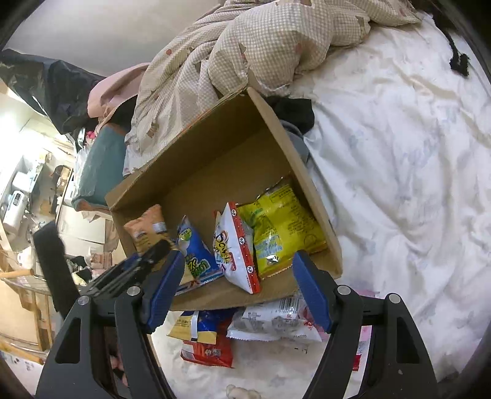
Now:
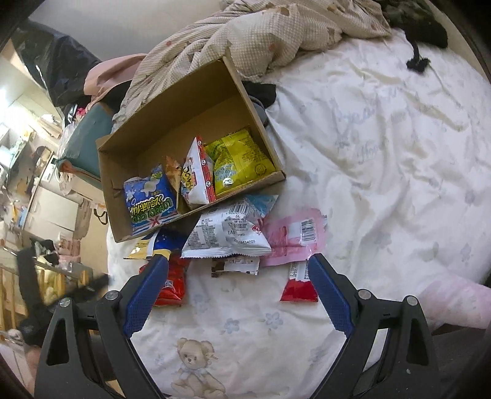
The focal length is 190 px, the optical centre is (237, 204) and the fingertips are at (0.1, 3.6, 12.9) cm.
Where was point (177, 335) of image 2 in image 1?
[225, 382]
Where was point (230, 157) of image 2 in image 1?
[272, 227]
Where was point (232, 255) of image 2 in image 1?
[281, 338]
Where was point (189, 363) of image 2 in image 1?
out of view
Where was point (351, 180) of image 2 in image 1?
[409, 244]
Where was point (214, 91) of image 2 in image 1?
[239, 127]
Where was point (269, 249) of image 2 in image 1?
[320, 340]
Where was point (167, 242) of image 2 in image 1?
[210, 318]
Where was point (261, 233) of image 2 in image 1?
[313, 327]
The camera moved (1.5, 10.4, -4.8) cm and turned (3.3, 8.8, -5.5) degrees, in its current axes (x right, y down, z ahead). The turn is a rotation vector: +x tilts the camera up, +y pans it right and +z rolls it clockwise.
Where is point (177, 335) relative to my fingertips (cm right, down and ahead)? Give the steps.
Same point in image 1: (225, 382)
Lens distortion: too large to triangulate
Depth by eye ≈ 23.7 cm
Right of the camera ≈ -9.7 cm
Down from the camera ≈ 20.9 cm
From the fingertips = (right, down, depth) − fingertips = (-9.7, 20.9, 23.7) − (0.1, 3.6, 12.9) = (-9.8, 17.3, 10.8) cm
Is that point where the fingertips would close? no
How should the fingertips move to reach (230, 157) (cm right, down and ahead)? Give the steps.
Same point in image 1: (272, 227)
Lens distortion: small
Corrected for the turn = (272, 227) rotated by (-3.3, -8.8, 5.5) degrees = (240, 240)
Parallax in y = 240 − 157 = 83 px
Pixels from centre = 240 − 204 = 36 px
Depth = (focal length × move down − pixels from centre × move ahead) / parallax = (190 × 10.4 − 36 × (-4.8)) / 83 = (1976 − (-172.8)) / 83 = 2148.8 / 83 = 25.9 cm
Right of the camera ≈ -1.1 cm
Down from the camera ≈ -6.5 cm
From the fingertips = (right, down, depth) − fingertips = (-1.1, -6.5, 25.9) − (0.1, 3.6, 12.9) = (-1.2, -10.1, 13.0) cm
Is that point where the fingertips would close? no
